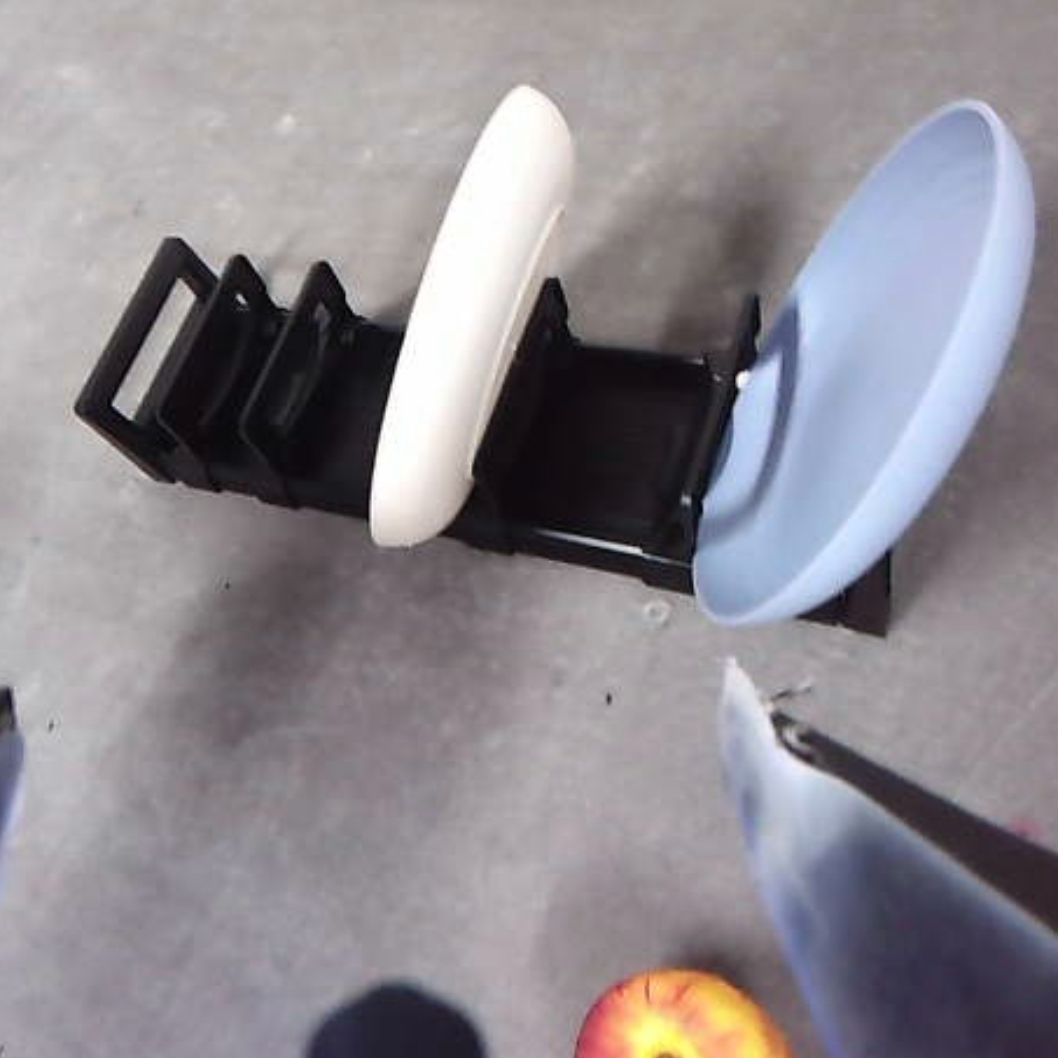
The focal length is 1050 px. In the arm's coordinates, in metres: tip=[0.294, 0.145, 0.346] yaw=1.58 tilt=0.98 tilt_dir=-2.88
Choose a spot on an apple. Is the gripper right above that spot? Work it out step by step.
Apple: at (683, 1031)
Going straight down, the gripper lands at: (656, 1011)
Offset right in the image ≈ 0.008 m
Offset up in the image ≈ -0.006 m
Image right, in the arm's axes = (cos(yaw), sin(yaw)) = (cos(1.58), sin(1.58)) = (-0.009, 1.000)
Image up, in the arm's axes = (-sin(yaw), cos(yaw)) = (-1.000, -0.009)
Move = offset right × image right + offset up × image up = 0.008 × (-0.009, 1.000) + (-0.006) × (-1.000, -0.009) = (0.006, 0.008) m
Goal = tip + move = (0.294, 0.145) + (0.006, 0.008) = (0.300, 0.153) m
Distance to move = √(0.006² + 0.008²) = 0.010 m
Lined up (within 0.02 m)? 0.010 < 0.02, so yes
